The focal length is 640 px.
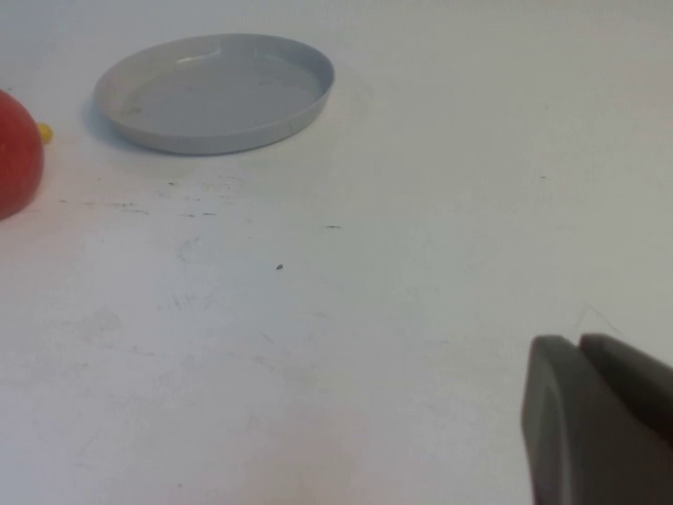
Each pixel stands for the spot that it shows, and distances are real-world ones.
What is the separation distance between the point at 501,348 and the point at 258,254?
14.2cm

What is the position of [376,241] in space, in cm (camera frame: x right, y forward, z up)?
(2.4, 36.1, 1.4)

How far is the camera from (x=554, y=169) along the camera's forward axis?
1.350 ft

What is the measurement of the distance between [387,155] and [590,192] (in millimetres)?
130

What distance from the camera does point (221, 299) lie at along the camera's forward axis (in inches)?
12.97

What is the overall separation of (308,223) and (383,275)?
6.3cm

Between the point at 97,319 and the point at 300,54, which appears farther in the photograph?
the point at 300,54

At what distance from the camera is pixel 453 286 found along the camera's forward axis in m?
0.330

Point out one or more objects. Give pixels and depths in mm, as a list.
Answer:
- grey plate (215, 92): 508 mm

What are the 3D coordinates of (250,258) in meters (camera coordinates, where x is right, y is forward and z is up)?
(-0.047, 0.354, 0.004)

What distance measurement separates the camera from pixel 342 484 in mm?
247

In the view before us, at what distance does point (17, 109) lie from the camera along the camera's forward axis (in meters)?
0.372

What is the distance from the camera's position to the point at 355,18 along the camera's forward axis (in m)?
0.637

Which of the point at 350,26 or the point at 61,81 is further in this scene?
the point at 350,26

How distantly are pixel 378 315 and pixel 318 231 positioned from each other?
0.077 meters

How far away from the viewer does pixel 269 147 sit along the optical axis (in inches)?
17.61

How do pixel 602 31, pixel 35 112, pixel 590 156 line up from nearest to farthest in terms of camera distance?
pixel 590 156, pixel 35 112, pixel 602 31

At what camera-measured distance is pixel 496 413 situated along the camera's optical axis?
26.9 cm
